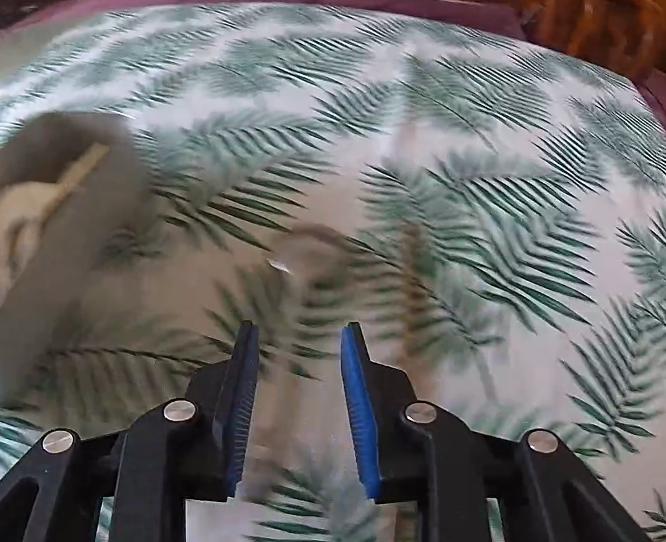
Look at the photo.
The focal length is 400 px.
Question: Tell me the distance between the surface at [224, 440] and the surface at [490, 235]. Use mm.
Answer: 226 mm

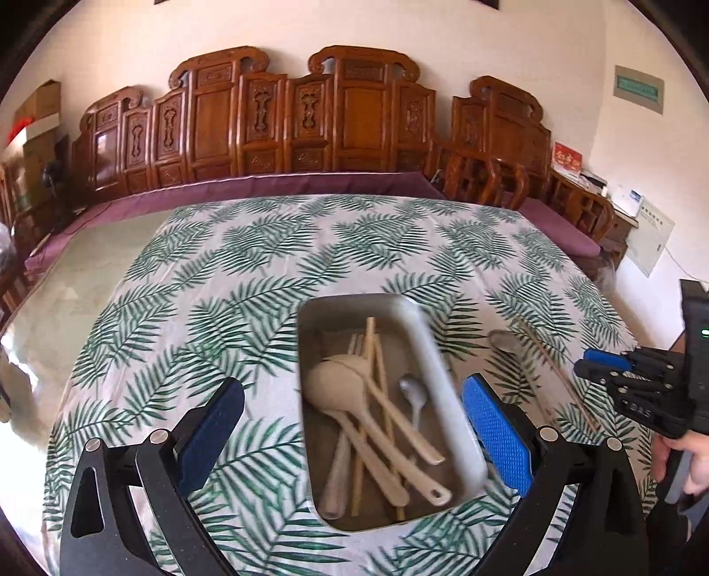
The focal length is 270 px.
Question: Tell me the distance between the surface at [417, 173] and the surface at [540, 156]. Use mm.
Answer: 844 mm

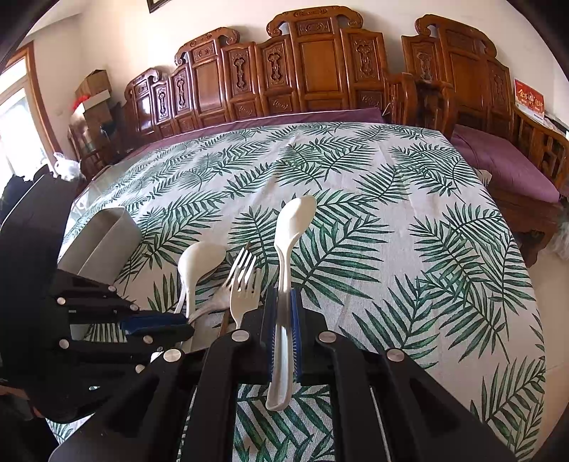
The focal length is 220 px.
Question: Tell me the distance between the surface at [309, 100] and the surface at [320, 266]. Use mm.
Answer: 1101 mm

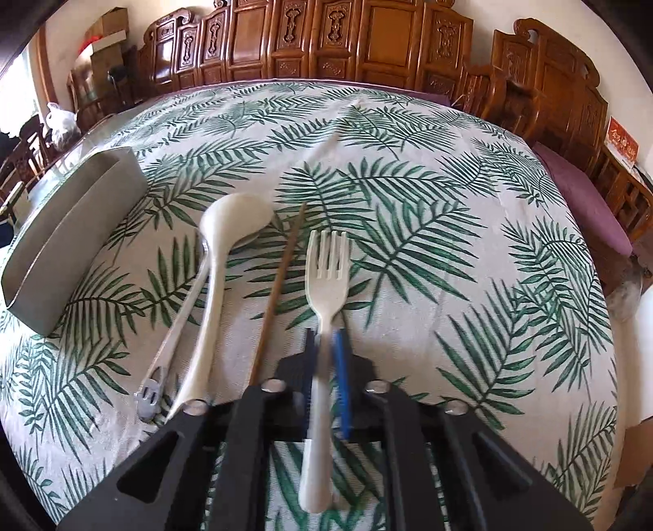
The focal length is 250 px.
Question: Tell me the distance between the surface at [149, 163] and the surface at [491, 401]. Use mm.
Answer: 425 mm

